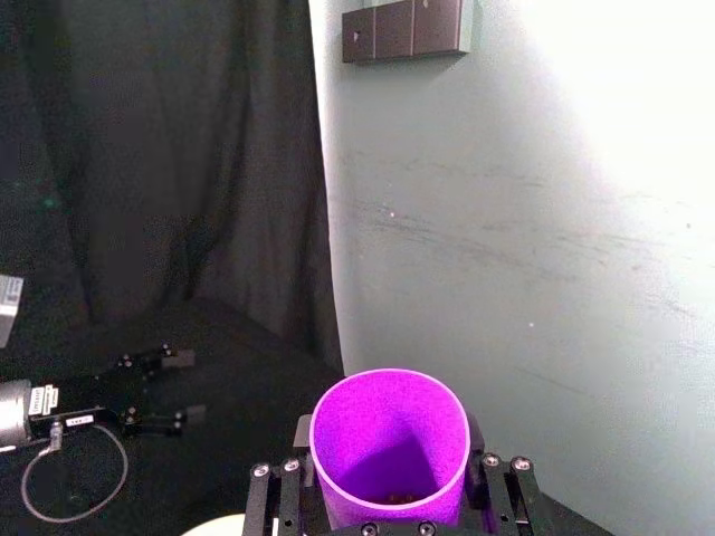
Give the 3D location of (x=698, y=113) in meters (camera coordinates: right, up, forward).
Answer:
(0.414, 0.188, 0.528)

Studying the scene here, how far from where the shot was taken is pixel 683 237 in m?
0.567

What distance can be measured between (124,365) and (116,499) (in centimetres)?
14.2

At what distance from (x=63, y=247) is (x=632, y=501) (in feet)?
3.406

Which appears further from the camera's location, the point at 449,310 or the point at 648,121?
the point at 449,310

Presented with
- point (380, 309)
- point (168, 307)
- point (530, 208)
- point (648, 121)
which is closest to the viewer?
point (648, 121)

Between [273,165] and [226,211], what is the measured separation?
0.457 feet

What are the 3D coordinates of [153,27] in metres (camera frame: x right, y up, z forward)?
(-0.349, 0.414, 0.747)

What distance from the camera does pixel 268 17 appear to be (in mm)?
830

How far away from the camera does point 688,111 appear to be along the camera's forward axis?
0.535m

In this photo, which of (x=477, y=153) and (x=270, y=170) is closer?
(x=477, y=153)

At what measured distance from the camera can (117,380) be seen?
43.8 centimetres

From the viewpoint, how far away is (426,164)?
32.30 inches

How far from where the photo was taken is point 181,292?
0.925 meters

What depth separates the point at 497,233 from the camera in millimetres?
750

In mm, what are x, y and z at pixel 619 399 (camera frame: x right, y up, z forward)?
(404, -201, 671)

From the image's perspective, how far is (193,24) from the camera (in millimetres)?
778

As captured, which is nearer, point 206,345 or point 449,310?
point 206,345

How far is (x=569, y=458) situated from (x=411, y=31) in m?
0.781

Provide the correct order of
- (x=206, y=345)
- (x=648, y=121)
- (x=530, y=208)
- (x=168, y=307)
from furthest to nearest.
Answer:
(x=168, y=307)
(x=206, y=345)
(x=530, y=208)
(x=648, y=121)

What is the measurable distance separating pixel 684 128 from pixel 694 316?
24.4 cm

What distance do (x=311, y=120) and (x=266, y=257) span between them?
0.316 metres

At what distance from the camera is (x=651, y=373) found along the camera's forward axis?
0.631 metres
